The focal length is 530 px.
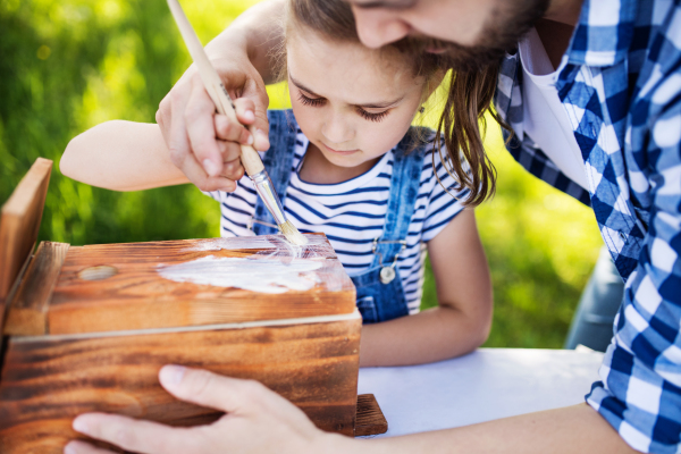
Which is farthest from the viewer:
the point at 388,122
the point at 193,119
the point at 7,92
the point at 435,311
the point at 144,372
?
the point at 7,92

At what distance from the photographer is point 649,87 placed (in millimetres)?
546

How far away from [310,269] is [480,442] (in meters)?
0.26

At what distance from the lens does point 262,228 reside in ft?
3.01

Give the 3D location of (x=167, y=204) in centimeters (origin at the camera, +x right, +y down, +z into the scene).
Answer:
(-61, -8, 185)

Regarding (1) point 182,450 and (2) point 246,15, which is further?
(2) point 246,15

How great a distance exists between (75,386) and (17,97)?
6.12 ft

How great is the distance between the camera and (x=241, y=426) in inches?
19.8

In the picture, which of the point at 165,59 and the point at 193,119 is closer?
the point at 193,119

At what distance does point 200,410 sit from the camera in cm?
53

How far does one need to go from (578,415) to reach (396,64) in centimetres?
47

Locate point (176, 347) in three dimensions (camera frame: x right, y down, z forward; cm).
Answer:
(-15, 11, 50)

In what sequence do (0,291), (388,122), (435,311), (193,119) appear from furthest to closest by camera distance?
(435,311)
(388,122)
(193,119)
(0,291)

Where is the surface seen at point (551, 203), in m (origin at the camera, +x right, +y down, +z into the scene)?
(0.88, -0.10, 2.20)

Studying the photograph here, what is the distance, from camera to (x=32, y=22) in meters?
2.22

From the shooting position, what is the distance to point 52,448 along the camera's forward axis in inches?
19.6

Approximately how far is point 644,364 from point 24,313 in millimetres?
598

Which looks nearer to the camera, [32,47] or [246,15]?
[246,15]

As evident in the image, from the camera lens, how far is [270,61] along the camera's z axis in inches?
38.7

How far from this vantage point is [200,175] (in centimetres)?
64

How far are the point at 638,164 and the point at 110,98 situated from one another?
1939 millimetres

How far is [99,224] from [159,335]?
1450mm

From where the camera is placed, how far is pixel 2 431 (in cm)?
47
